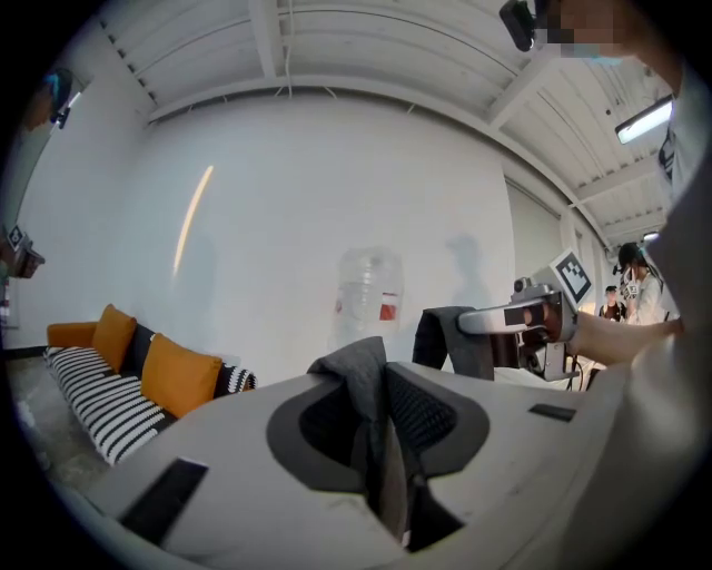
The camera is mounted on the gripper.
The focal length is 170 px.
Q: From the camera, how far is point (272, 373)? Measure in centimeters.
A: 74.8 cm
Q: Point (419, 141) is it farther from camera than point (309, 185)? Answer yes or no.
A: Yes
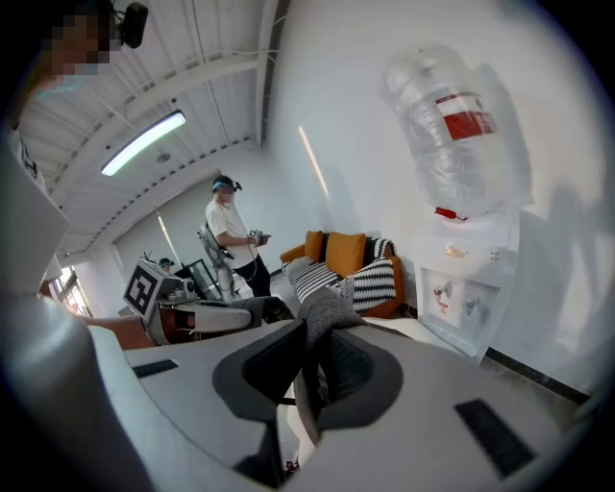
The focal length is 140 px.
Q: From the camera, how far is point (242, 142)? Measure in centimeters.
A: 241.5 cm
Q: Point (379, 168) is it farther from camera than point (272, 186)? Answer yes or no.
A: No
